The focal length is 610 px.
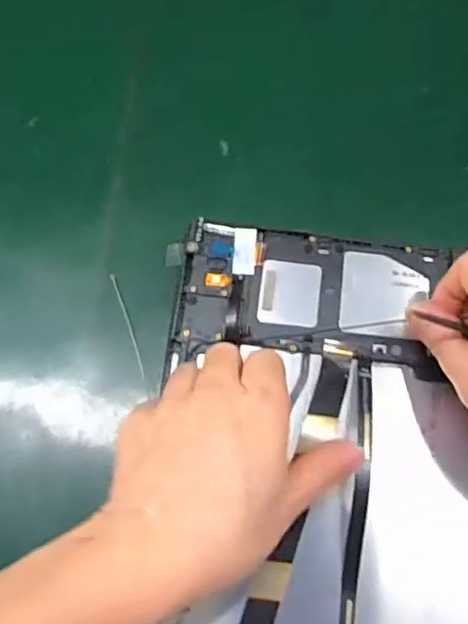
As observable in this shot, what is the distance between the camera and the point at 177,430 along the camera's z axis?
0.21 metres

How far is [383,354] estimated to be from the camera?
10.92 inches

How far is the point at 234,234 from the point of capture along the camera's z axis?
0.974 ft

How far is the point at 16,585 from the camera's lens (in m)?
0.18

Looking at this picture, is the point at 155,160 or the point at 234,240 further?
the point at 155,160

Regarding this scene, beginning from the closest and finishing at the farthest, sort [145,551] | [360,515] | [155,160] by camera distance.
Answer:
[145,551] < [360,515] < [155,160]

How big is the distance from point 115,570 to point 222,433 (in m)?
0.06

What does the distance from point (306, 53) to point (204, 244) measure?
0.17m

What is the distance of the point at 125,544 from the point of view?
0.18 meters

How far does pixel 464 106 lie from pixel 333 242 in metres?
0.15

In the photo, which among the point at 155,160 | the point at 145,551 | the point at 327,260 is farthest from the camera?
the point at 155,160

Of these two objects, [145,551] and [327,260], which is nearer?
[145,551]

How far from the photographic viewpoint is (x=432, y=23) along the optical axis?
1.215 feet

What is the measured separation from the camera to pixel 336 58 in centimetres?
38.8

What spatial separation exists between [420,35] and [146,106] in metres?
0.17

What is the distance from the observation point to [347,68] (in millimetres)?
388

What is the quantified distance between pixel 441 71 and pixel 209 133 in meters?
0.14

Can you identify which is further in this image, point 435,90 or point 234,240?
point 435,90

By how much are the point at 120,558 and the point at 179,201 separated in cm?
24.1

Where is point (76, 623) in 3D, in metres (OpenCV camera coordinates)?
(-0.045, 0.088, 0.167)

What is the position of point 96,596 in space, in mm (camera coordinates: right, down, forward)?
(-40, 82, 171)

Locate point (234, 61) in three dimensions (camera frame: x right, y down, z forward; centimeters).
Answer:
(0.1, -14.9, 38.5)

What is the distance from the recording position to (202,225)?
0.30m
